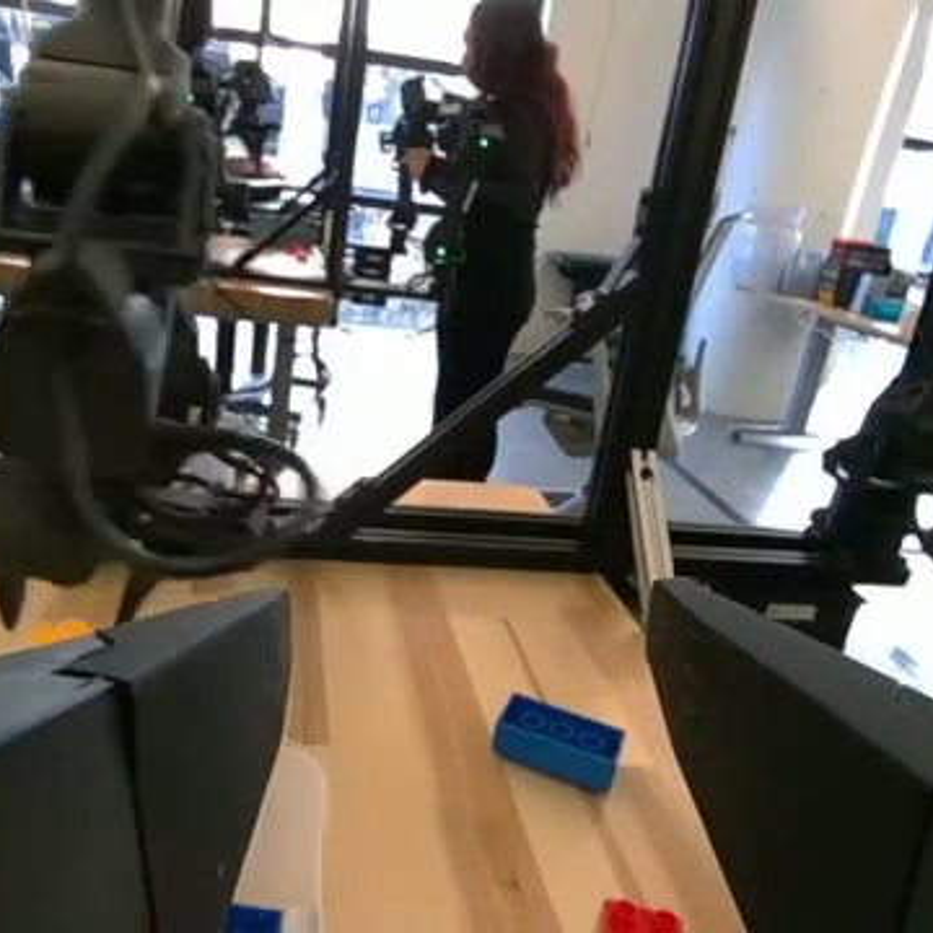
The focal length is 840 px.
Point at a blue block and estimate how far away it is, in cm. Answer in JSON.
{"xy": [558, 742], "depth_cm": 44.3}
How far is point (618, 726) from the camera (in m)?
0.502
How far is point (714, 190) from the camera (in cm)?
59.6
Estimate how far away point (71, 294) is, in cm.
27.7
